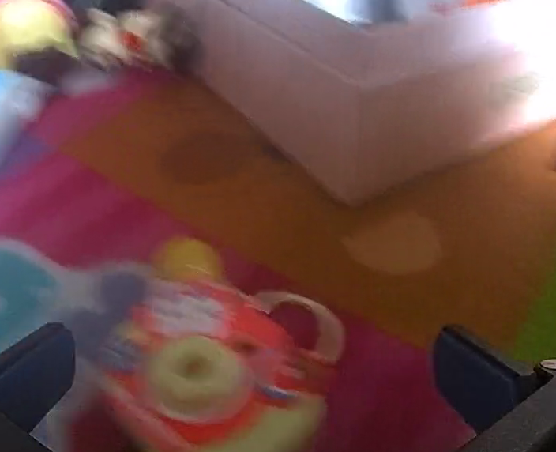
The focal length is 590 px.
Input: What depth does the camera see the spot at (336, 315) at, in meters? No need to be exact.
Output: 0.18m
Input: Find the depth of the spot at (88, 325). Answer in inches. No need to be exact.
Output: 7in
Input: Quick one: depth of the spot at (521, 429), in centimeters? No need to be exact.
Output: 8cm
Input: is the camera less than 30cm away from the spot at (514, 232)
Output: yes
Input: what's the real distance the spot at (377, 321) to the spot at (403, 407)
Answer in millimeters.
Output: 32mm
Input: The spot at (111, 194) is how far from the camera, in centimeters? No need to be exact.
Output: 23cm
